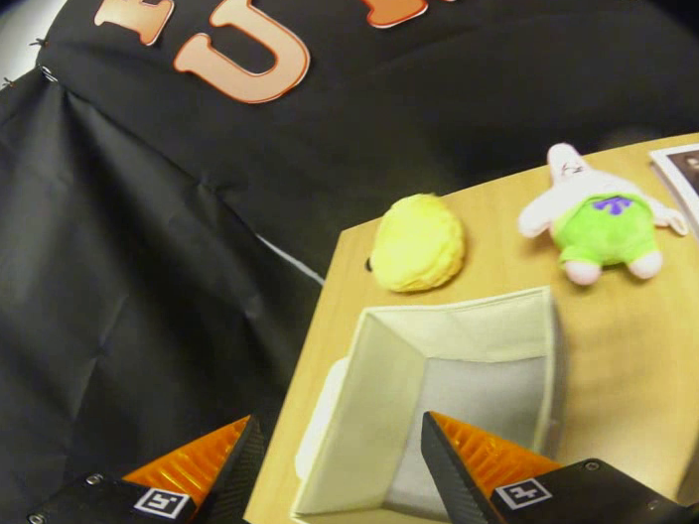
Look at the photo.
Euclidean the storage box at <448, 393>–the spot at pixel <290, 327>: 732 mm
farther from camera (the storage box at <448, 393> vs the spot at pixel <271, 379>): the spot at pixel <271, 379>
depth to the spot at pixel <603, 210>: 281 mm
the spot at pixel <221, 85> observed depth: 635 mm
depth of the spot at pixel <319, 499>: 231 mm
range to the spot at pixel <173, 348>: 743 mm
depth at the spot at pixel <290, 327>: 1032 mm
